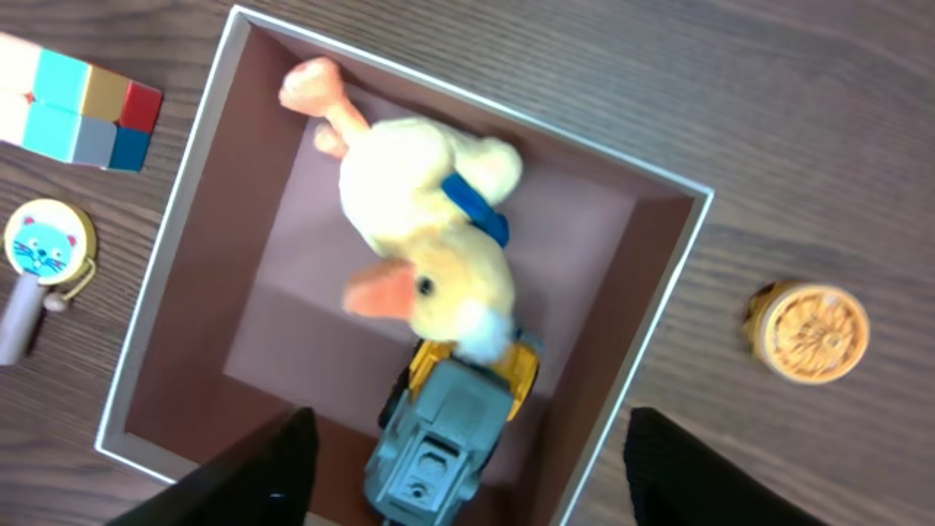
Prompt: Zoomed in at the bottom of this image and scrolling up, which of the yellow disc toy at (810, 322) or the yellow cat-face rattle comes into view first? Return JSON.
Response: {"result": "the yellow disc toy"}

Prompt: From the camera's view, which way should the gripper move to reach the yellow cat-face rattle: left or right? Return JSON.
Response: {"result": "left"}

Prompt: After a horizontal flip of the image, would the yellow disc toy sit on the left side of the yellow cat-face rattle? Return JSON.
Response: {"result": "yes"}

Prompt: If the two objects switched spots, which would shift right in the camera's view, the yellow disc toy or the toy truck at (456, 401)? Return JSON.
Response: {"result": "the toy truck"}

